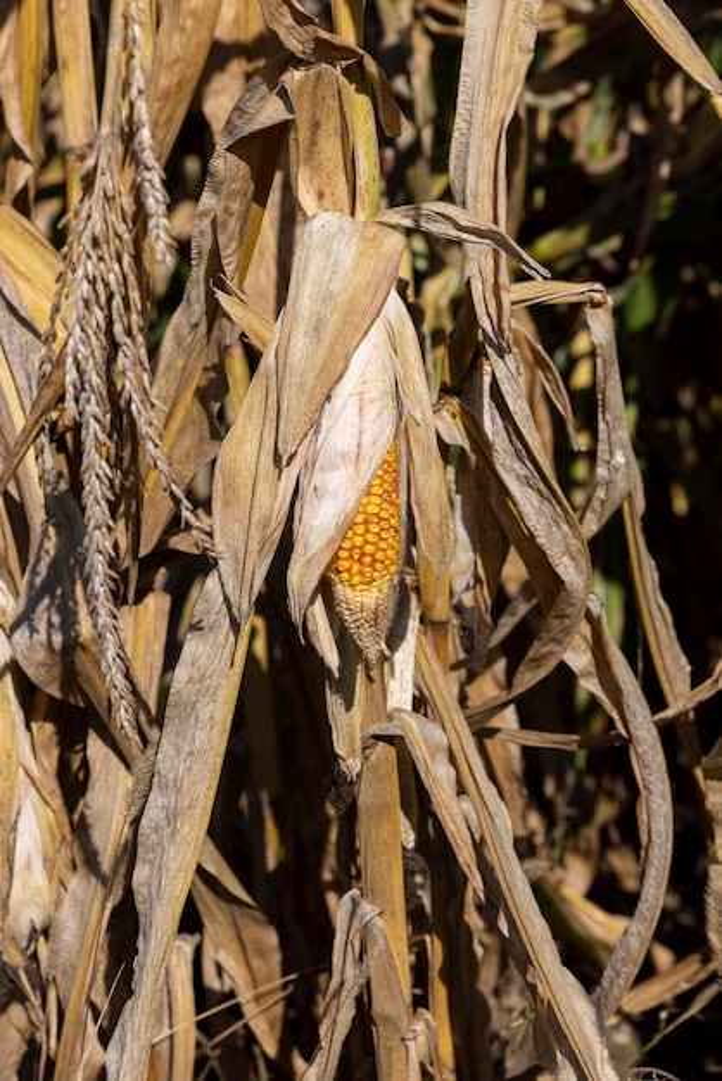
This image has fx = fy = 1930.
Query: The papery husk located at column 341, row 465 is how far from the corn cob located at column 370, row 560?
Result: Around 5.1 cm
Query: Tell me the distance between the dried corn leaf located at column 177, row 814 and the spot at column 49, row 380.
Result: Around 24.5 cm
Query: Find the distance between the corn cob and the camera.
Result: Around 98.3 cm
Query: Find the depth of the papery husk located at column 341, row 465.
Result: Around 97.7 cm
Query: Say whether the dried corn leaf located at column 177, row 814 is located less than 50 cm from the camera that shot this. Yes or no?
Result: No
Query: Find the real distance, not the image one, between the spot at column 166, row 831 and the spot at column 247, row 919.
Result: Around 24.2 cm
